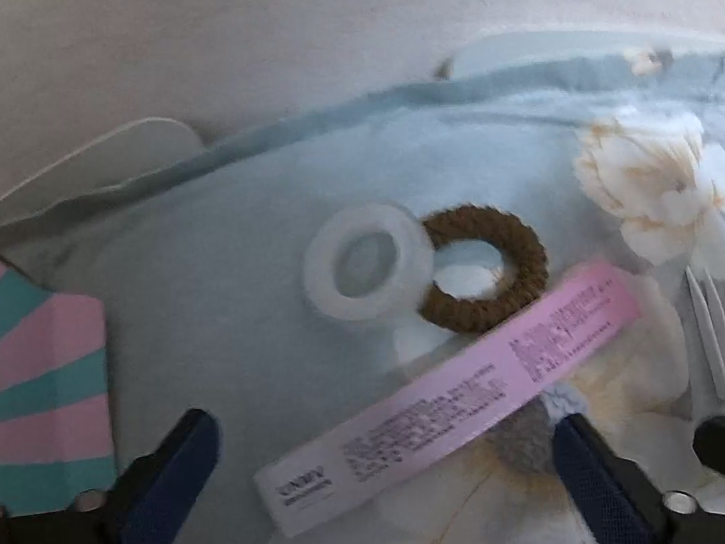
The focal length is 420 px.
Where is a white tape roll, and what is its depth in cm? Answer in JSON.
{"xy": [399, 296], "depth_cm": 13.8}
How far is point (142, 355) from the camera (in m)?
0.139
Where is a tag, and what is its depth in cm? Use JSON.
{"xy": [392, 441], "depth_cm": 12.5}
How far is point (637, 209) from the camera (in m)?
0.148
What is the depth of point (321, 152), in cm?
16.3
